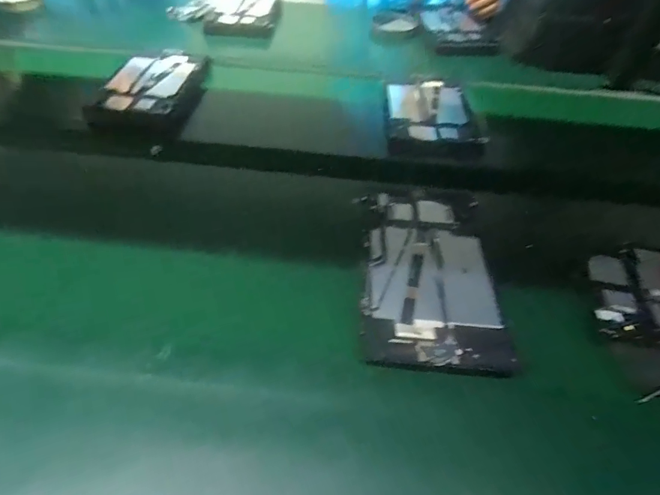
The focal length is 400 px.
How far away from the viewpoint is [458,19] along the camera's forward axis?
0.990 meters

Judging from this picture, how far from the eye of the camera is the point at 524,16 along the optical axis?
3.006ft

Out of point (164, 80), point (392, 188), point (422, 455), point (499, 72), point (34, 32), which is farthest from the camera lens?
point (34, 32)

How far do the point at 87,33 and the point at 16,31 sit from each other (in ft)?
0.601

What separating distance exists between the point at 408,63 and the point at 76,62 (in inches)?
38.02

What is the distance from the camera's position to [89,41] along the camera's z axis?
119.9cm

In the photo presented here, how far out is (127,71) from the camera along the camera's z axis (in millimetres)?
720

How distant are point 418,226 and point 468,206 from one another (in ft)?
0.270

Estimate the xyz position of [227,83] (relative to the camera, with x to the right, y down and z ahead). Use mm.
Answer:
(-237, -377, 907)

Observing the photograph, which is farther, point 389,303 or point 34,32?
point 34,32

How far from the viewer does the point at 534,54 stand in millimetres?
927

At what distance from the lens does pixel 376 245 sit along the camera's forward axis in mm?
478

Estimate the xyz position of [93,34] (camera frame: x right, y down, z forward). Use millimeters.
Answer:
(-726, -654, 1197)

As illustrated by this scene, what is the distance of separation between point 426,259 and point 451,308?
66 mm

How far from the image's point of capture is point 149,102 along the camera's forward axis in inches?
26.02

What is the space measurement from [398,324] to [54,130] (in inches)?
30.20

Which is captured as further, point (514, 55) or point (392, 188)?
point (514, 55)

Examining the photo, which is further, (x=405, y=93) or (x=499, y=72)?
(x=499, y=72)

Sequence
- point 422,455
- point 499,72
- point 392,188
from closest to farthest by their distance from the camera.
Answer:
point 422,455 < point 392,188 < point 499,72

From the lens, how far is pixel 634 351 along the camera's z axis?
40.4cm

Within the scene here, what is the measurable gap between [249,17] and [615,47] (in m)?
0.780

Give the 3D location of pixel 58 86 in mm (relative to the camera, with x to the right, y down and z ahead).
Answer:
(-526, -312, 753)

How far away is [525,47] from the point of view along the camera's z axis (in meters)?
0.933
